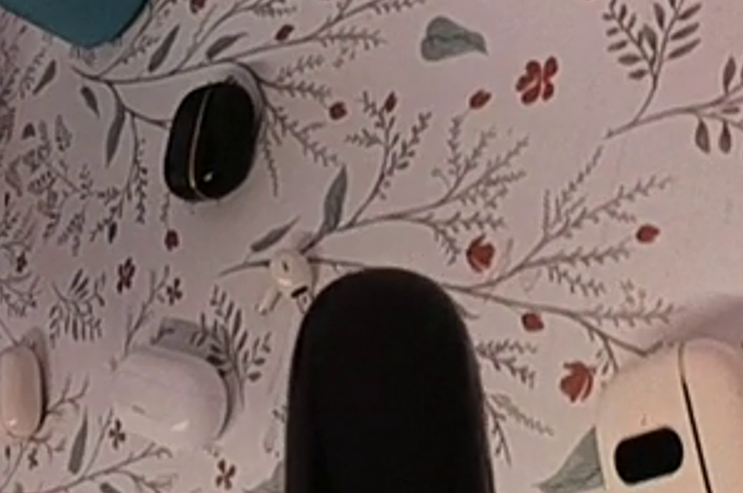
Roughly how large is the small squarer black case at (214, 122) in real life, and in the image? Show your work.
Real size ≈ 5.3 cm
Endpoints: (201, 200), (222, 80)
Apparent size = √((222 - 201)² + (200 - 80)²) = 122 px
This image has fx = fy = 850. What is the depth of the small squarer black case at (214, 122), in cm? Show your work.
Depth = focal length · real size / apparent size = 850 · 5.3 / 122 = 36.9 cm
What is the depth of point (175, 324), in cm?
36.5
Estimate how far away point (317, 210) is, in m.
0.330
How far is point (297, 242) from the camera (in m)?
0.331
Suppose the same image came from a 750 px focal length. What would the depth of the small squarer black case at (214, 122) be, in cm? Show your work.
Depth = focal length · real size / apparent size = 750 · 5.3 / 122 = 32.6 cm
